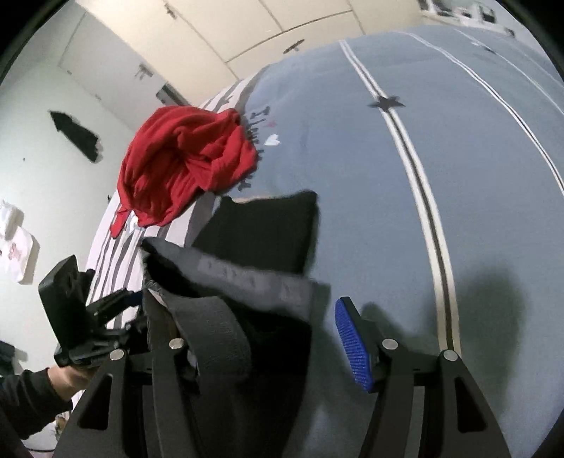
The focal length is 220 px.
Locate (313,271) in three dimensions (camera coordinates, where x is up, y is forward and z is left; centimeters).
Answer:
(-2.2, 16.4, -2.5)

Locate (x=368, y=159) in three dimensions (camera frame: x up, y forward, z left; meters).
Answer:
(0.078, 0.181, -0.082)

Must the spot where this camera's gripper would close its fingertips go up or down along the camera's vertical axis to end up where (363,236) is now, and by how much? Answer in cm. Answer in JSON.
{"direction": "up", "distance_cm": 4.1}

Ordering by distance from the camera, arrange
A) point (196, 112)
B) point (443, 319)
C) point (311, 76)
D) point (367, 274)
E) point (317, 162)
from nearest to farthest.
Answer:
point (443, 319) < point (367, 274) < point (317, 162) < point (196, 112) < point (311, 76)

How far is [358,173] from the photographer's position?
0.181m

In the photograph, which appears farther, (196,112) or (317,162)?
(196,112)

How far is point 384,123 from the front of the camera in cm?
18.9

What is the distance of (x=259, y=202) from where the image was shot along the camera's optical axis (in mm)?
225

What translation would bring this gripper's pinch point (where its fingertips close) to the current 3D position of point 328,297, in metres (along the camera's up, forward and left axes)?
(-0.002, 0.021, -0.032)

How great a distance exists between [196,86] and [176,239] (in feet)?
4.218

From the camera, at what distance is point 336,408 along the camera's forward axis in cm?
11.0

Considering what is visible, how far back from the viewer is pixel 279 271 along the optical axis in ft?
0.556

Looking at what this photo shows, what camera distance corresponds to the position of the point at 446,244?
11.8 centimetres

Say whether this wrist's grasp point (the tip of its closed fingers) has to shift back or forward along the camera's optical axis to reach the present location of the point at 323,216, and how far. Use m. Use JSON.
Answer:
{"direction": "forward", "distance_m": 0.052}

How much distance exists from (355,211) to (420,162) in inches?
3.08

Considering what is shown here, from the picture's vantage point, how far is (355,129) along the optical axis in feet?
0.673

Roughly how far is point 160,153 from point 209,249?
0.174m

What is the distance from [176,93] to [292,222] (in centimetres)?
162.0

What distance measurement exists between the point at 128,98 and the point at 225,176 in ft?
7.939

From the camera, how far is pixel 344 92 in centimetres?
24.7

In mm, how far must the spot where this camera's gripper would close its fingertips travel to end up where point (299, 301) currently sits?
16

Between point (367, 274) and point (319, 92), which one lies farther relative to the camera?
point (319, 92)

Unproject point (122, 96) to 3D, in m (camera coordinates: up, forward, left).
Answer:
(1.553, 1.408, 1.674)

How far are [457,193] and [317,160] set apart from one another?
0.466 feet

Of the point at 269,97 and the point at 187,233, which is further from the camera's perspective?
the point at 269,97

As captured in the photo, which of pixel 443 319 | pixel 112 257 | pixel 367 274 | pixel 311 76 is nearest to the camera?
pixel 443 319

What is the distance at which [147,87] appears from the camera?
138.0 centimetres
